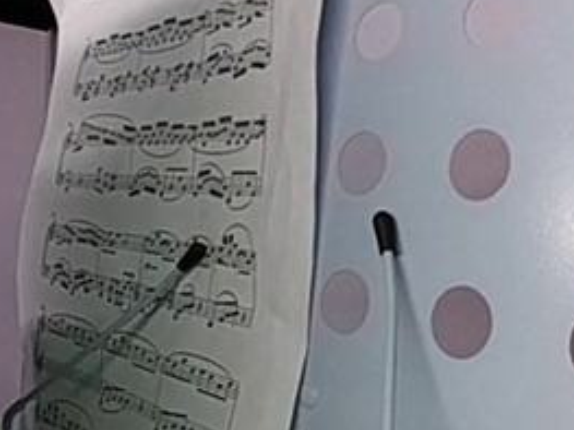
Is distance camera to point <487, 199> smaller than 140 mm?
no
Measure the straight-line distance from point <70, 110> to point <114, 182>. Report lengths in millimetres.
Roughly 62 mm.
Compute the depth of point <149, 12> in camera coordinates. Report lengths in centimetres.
Depth: 32.6 cm.
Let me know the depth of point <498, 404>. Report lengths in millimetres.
That's 184 mm.
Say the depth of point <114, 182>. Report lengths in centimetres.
The camera is 32.8 cm from point <114, 182>.
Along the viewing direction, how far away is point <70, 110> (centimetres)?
Maybe 36.6 cm.
